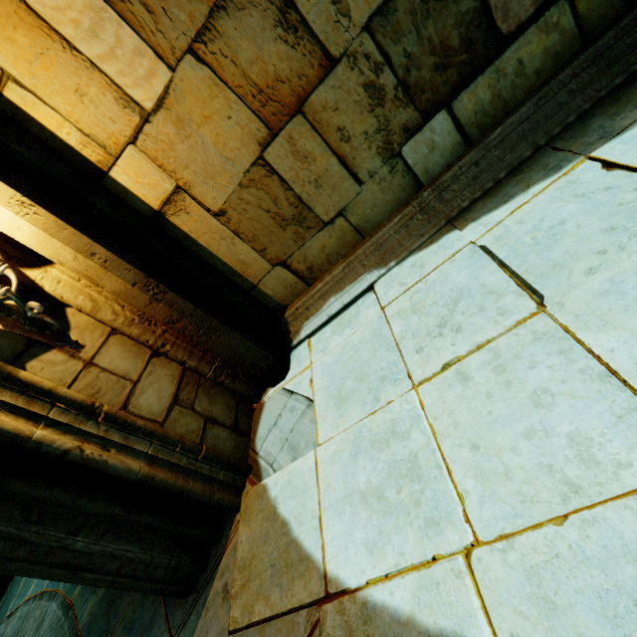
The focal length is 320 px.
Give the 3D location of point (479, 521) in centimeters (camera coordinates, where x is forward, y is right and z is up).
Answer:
(129, 65, -82)

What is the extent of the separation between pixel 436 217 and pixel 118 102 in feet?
7.88

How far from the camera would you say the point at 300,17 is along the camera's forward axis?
1.96m

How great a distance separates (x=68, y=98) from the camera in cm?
211

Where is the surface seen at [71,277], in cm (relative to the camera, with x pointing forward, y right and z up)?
(227, -176, 29)

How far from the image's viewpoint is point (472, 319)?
1.84 meters

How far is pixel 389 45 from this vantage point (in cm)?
207

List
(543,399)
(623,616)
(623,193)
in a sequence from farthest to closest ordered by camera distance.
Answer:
(623,193), (543,399), (623,616)

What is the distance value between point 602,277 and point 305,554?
6.75 ft

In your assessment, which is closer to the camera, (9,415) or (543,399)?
(543,399)

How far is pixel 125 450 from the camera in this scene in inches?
81.6

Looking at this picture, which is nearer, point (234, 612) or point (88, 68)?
point (234, 612)

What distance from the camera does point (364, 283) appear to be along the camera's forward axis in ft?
9.18

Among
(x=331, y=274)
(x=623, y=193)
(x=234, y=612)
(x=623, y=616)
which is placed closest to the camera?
(x=623, y=616)

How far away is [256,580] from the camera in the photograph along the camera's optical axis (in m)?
1.90

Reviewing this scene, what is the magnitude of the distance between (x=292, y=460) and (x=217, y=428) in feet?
2.50

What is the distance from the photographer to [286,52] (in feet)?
6.73

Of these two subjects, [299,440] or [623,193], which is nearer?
[623,193]

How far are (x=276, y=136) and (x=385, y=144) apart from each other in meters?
0.82

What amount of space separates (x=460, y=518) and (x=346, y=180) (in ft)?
7.60

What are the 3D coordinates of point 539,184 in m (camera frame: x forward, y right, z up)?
(2.08, 1.45, 0.88)

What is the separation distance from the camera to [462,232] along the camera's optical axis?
7.75 feet

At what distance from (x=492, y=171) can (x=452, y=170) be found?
28cm
